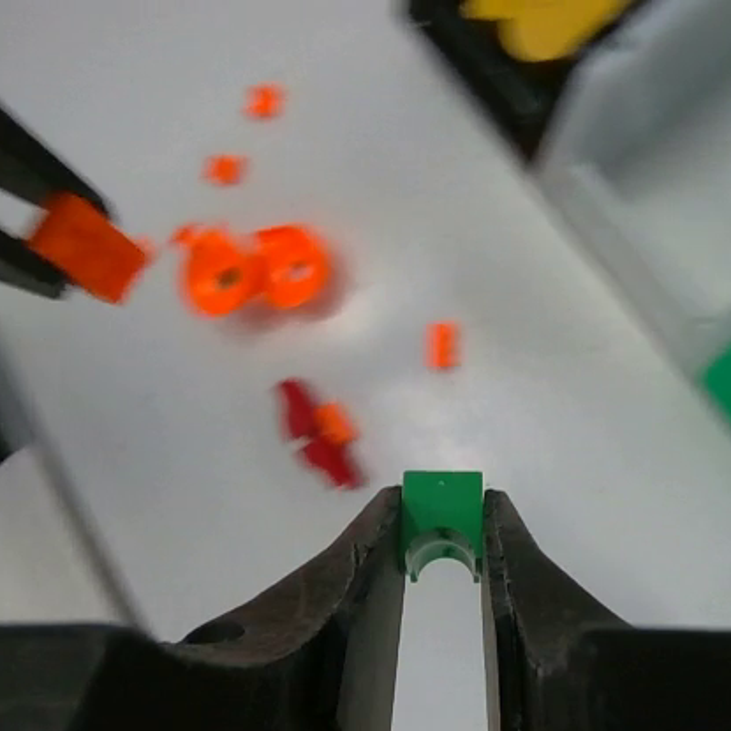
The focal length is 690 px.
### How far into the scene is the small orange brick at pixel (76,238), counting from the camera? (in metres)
0.161 metres

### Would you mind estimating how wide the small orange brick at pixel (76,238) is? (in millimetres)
16 millimetres

